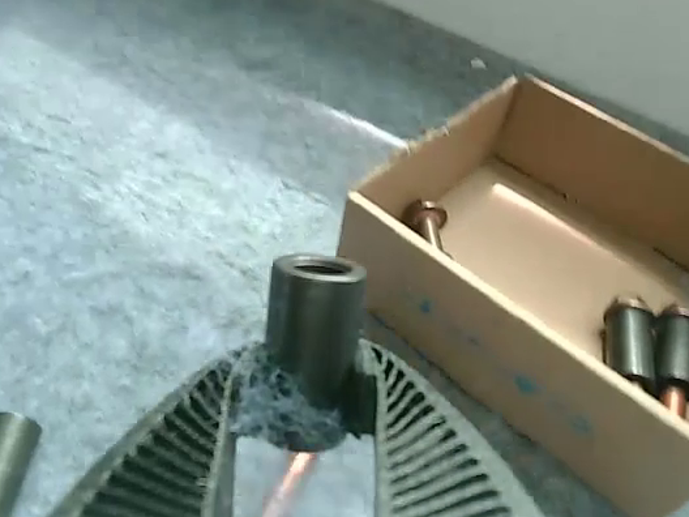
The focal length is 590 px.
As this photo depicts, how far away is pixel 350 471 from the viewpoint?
0.682 ft

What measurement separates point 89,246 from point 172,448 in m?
0.19

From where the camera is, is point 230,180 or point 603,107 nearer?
point 230,180

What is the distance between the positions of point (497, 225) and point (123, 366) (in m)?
0.20

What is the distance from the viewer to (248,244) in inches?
10.74

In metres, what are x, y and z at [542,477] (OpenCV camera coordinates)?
(0.072, 0.080, 0.219)

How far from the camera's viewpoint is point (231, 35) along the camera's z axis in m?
0.40

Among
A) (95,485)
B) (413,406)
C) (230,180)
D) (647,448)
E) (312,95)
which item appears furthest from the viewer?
(312,95)

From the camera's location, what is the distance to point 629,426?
0.19 metres

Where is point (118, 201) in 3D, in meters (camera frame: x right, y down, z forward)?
(-0.107, -0.027, 0.278)

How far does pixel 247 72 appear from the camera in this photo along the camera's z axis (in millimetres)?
374

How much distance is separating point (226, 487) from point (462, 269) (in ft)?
0.45

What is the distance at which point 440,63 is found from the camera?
1.393 ft

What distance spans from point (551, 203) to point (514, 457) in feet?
0.52

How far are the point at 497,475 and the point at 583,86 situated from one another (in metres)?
0.41

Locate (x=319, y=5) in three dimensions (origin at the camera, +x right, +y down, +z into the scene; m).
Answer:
(-0.020, -0.197, 0.456)

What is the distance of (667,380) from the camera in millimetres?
240

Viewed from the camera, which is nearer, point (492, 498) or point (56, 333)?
point (492, 498)

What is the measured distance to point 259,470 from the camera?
20.3 centimetres

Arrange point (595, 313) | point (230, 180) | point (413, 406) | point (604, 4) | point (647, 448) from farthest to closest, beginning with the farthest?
point (604, 4)
point (230, 180)
point (595, 313)
point (647, 448)
point (413, 406)

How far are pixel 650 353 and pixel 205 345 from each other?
181 millimetres

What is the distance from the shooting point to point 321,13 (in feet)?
1.47

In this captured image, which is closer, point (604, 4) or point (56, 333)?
point (56, 333)
